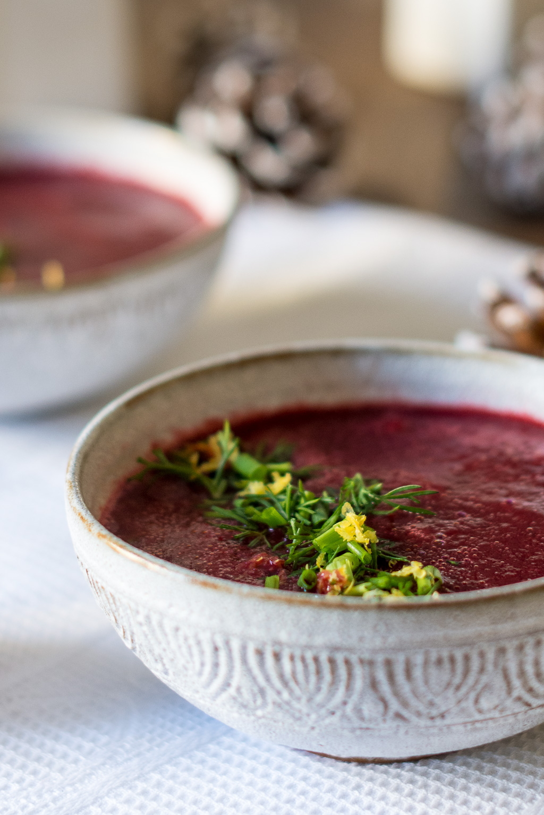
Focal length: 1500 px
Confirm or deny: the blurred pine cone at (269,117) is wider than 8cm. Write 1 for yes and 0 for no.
0
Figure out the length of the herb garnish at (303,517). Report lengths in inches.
I make the herb garnish at (303,517) about 2.9in.
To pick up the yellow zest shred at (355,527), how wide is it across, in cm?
I'd say 0.7cm.
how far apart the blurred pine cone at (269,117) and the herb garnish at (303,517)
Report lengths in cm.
It's about 39.2cm.
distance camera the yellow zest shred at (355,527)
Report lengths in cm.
The camera is 33.6cm from the yellow zest shred at (355,527).
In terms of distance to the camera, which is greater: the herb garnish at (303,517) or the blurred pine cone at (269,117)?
The blurred pine cone is the farther one.
